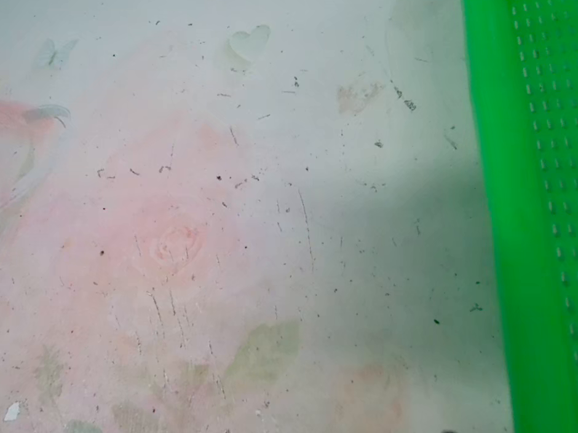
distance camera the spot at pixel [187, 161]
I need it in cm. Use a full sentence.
In this image, the depth of the spot at pixel [187, 161] is roughly 29.5 cm.
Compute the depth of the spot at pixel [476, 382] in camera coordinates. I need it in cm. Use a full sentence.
Measured from the camera, the spot at pixel [476, 382] is 20.3 cm away.
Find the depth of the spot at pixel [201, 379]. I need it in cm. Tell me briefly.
The depth of the spot at pixel [201, 379] is 23.5 cm.
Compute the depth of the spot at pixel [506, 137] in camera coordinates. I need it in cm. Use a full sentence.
Relative to the camera, the spot at pixel [506, 137] sits at a depth of 13.9 cm.
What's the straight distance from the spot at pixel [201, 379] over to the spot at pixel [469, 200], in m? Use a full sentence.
The distance of the spot at pixel [201, 379] from the spot at pixel [469, 200] is about 0.178 m.
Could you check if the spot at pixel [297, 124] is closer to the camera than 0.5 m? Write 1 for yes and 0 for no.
1
